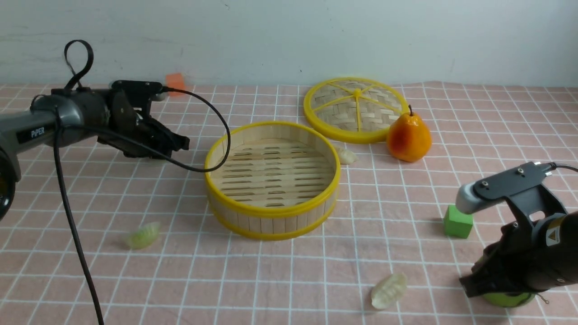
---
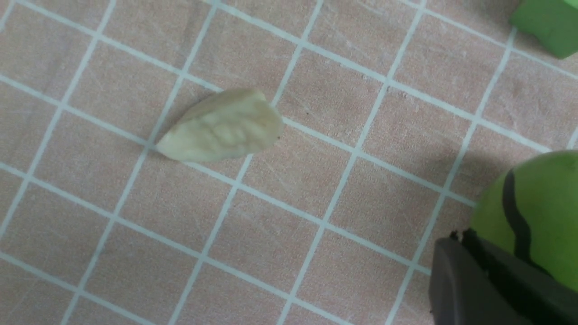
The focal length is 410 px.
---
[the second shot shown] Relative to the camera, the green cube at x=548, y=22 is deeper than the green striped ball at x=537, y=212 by 4.8 cm.
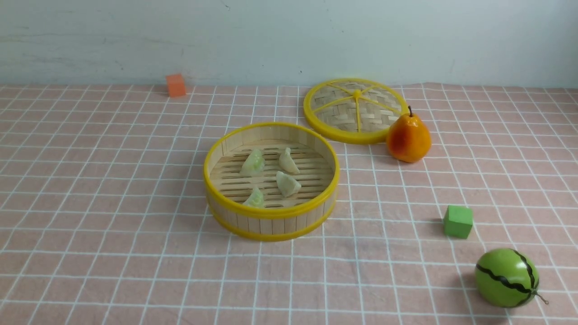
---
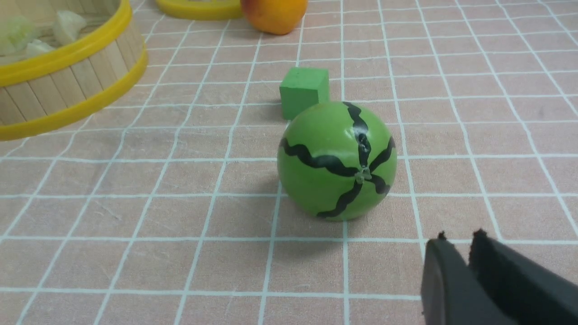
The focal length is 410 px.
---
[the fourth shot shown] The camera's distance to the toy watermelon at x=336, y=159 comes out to 22.4 cm.
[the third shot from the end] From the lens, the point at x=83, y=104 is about 20.7 cm away.
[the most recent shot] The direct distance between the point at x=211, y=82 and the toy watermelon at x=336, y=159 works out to 23.9 cm.
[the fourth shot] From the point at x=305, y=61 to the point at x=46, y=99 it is 24.7 cm.
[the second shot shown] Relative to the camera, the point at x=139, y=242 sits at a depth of 20.2 cm.
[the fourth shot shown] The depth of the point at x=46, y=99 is 36.6 cm.
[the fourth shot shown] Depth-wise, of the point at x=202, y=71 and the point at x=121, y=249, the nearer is the point at x=121, y=249.
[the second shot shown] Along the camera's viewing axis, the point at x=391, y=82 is 20.8 cm out.
